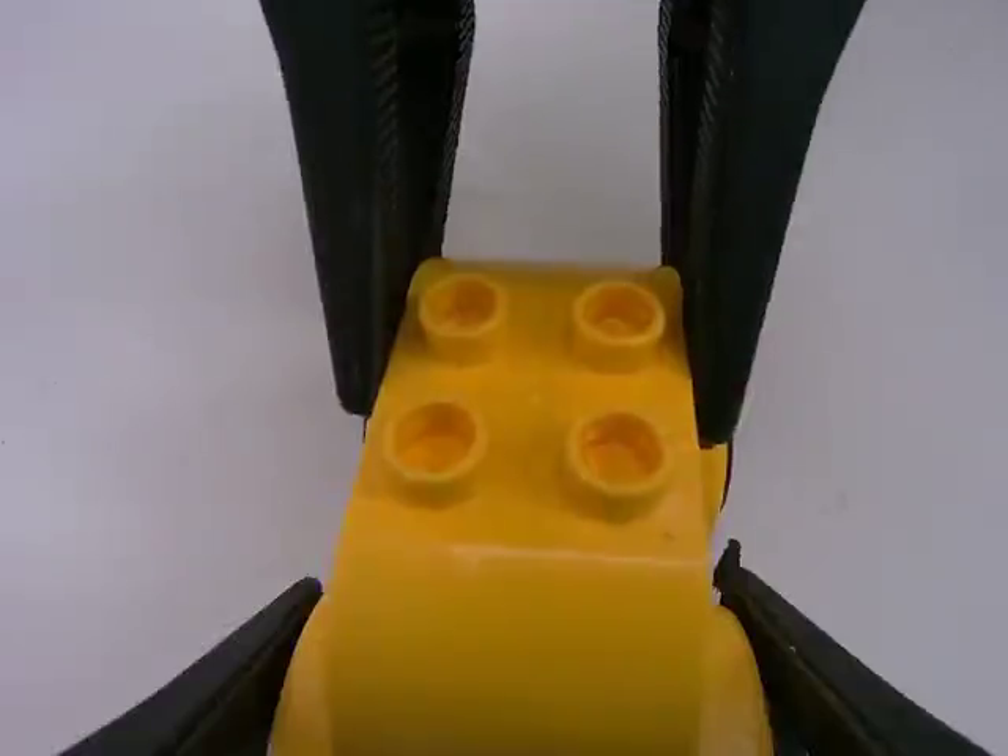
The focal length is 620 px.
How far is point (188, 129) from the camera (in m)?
0.202
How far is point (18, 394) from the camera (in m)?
0.137
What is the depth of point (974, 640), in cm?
10.2
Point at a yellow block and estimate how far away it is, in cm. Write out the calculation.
Location: (515, 605)
Edge pixels: (348, 507), (709, 507)
Span in pixels = 709 - 348 = 361 px
Real span: about 3.3 cm
Distance from the camera = focal length * real span / span in pixels = 620 * 3.3 / 361 = 5.7 cm
